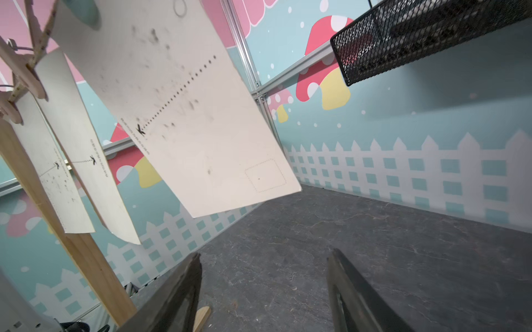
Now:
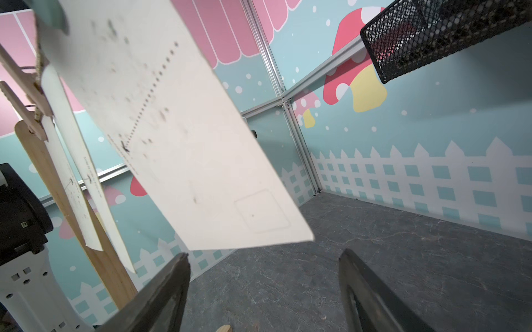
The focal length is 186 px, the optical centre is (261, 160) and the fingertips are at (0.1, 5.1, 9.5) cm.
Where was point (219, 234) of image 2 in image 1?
[227, 197]
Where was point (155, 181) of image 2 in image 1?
[169, 158]
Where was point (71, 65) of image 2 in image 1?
[92, 54]
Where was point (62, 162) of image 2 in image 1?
[45, 146]
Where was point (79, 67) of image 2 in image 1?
[103, 58]
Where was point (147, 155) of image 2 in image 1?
[166, 136]
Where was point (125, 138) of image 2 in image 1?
[143, 122]
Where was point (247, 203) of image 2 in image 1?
[255, 170]
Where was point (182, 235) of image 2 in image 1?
[187, 204]
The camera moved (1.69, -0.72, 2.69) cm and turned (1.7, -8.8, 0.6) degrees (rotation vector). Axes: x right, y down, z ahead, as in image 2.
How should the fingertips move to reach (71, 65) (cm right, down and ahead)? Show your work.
Match in image 1: (92, 54)
Lens distortion: small
Without the rotation = (92, 54) rotated by (-1.7, 8.8, -0.6) degrees = (139, 74)
Shift in x = 139 - 71 = 68 px
Pixels from centre = 139 - 261 = -122 px
Depth = (focal length * move right - pixels from centre * move ahead) / shift = (186 * 1.69 - (-122) * 2.69) / 68 = (314.34 - (-328.18)) / 68 = 642.52 / 68 = 9.4 cm
Right of the camera: about -9.7 cm
Down from the camera: about -4.5 cm
From the fingertips = (right, down, depth) - fingertips = (-9.7, -4.5, 9.4) - (0.1, 5.1, 9.5) = (-9.8, -9.6, -0.1) cm
Would closing now pinch that exact spot? no
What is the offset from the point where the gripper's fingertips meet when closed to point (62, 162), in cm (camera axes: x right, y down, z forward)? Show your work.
Match in image 1: (45, 146)
Lens distortion: small
Without the rotation = (45, 146) rotated by (-1.7, 8.8, -0.6) degrees = (102, 155)
Shift in x = 102 - 62 = 40 px
Pixels from centre = 102 - 261 = -159 px
Depth = (focal length * move right - pixels from centre * move ahead) / shift = (186 * 1.69 - (-159) * 2.69) / 40 = (314.34 - (-427.71)) / 40 = 742.05 / 40 = 18.6 cm
Right of the camera = (x - centre x) * depth / focal length = (62 - 261) * 18.6 / 186 = -19.9 cm
Down from the camera = (y - centre y) * depth / focal length = (162 - 160) * 18.6 / 186 = 0.2 cm
From the fingertips = (right, down, depth) - fingertips = (-19.9, 0.2, 18.6) - (0.1, 5.1, 9.5) = (-20.0, -4.9, 9.1) cm
Would closing now pinch that exact spot? no
